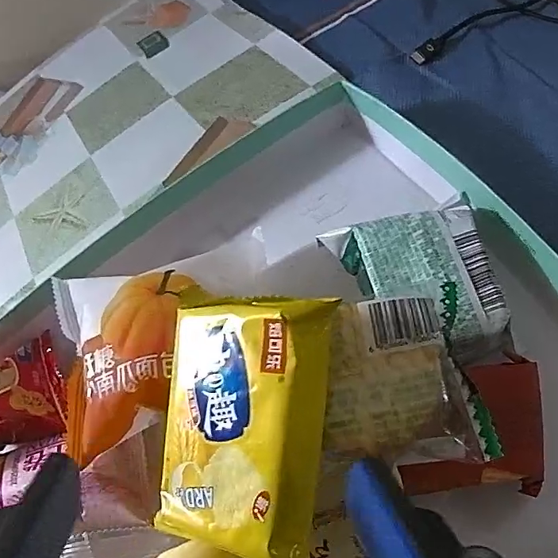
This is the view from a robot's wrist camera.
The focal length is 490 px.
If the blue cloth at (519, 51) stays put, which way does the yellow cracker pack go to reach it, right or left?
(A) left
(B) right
(B) right
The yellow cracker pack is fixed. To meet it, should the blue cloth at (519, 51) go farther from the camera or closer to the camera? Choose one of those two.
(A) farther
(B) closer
(B) closer
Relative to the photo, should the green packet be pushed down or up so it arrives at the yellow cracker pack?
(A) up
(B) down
(B) down
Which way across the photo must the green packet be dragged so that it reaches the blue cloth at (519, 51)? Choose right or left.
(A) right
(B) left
(A) right
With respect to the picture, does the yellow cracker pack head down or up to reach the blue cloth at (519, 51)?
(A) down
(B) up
(B) up
